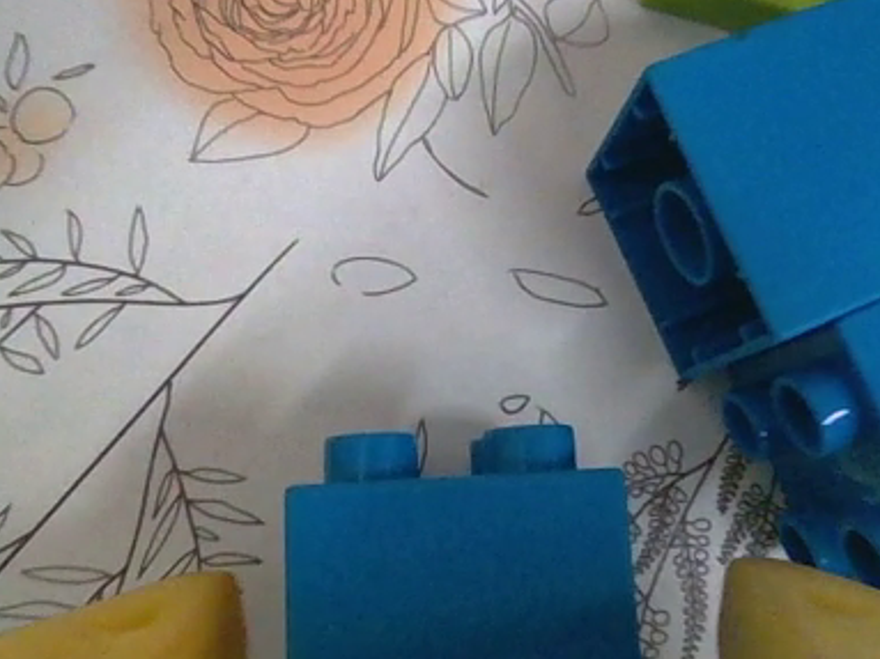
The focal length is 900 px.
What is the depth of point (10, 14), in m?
0.123
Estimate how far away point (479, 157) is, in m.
0.123
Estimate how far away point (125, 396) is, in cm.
11.2
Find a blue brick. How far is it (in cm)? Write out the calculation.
Position in the image: (462, 650)
Opposite edges: (285, 632), (636, 627)
Size in pixels = √((636 - 285)² + (632 - 627)²) = 351 px
Actual size ≈ 3.1 cm
Depth = focal length · actual size / size in pixels = 900 · 3.1 / 351 = 7.9 cm
